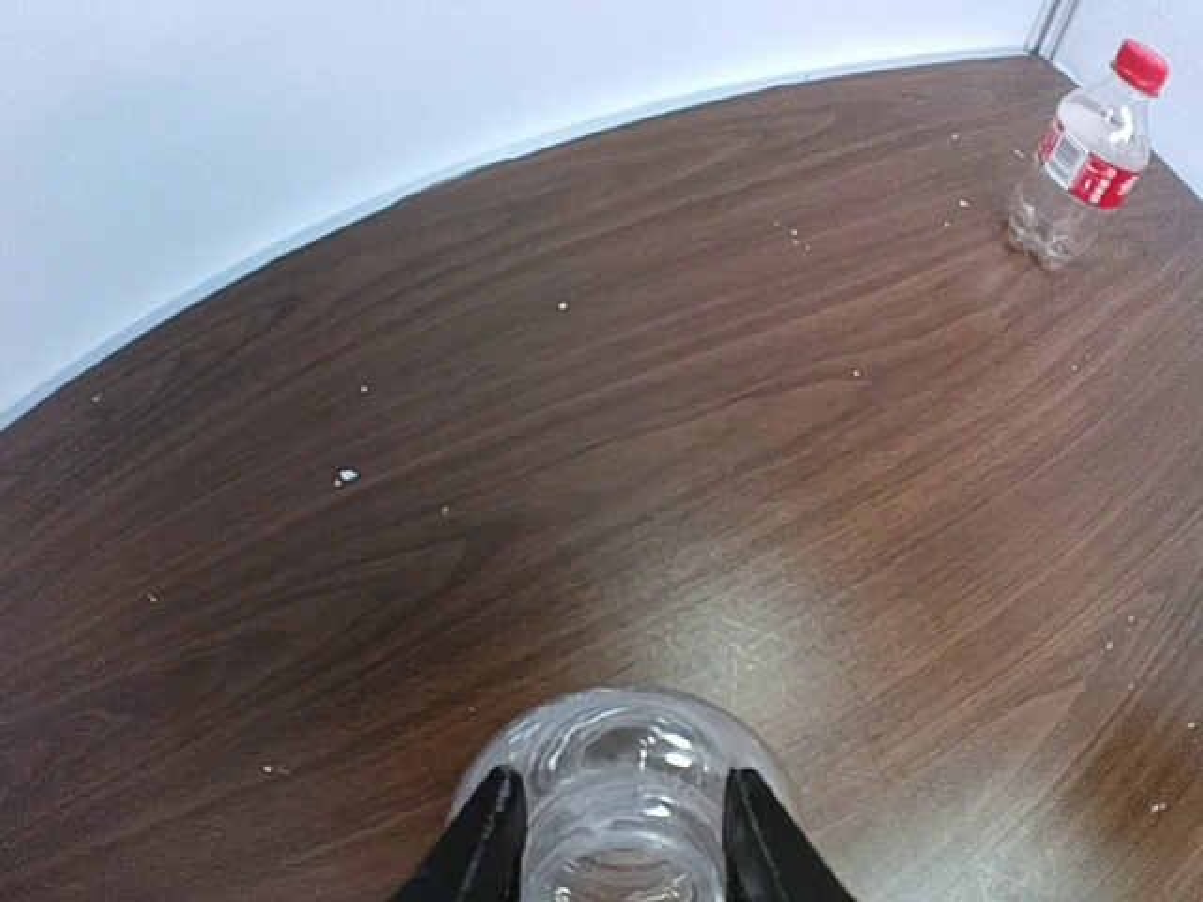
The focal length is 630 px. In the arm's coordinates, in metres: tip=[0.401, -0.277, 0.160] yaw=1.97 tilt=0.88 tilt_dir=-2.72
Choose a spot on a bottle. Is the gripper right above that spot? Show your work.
Bottle: at (1096, 149)
Spot straight below the gripper: (633, 776)
Offset right in the picture ≈ 0.258 m
Offset up in the picture ≈ 0.274 m
Picture right, in the arm's axes = (cos(yaw), sin(yaw)) = (cos(1.97), sin(1.97)) = (-0.389, 0.921)
Picture up, in the arm's axes = (-sin(yaw), cos(yaw)) = (-0.921, -0.389)
Move = offset right × picture right + offset up × picture up = 0.258 × (-0.389, 0.921) + 0.274 × (-0.921, -0.389) = (-0.353, 0.131) m
New position = tip + move = (0.401, -0.277) + (-0.353, 0.131) = (0.048, -0.146) m
Length of the move = √((-0.353)² + 0.131²) = 0.377 m
Lined up (within 0.02 m)? 0.377 ≥ 0.02, so no
